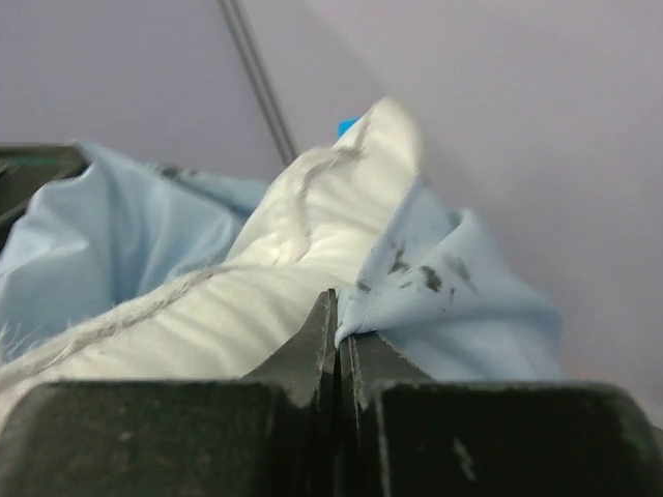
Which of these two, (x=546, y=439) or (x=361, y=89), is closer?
(x=546, y=439)

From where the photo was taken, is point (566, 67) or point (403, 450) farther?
point (566, 67)

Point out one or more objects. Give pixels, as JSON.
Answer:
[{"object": "pillow", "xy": [249, 290]}]

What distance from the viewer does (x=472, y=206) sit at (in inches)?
28.29

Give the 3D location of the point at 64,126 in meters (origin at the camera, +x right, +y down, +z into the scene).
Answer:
(-0.492, -0.225, 0.836)

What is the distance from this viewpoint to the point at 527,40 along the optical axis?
1.736ft

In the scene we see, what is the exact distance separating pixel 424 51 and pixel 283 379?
25.62 inches

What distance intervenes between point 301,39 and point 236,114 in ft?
0.967

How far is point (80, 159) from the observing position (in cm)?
22.9

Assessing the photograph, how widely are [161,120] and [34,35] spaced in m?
0.244

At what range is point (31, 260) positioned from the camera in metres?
0.195

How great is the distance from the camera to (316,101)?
85.3 cm

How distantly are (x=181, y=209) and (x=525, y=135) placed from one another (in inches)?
20.10

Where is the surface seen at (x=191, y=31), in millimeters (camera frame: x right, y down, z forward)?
(-288, -447, 927)

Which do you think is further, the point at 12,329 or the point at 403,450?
the point at 12,329

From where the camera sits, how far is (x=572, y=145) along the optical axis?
0.558m

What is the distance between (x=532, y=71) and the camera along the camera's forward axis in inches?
21.35

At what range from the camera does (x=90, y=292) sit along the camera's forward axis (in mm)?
206
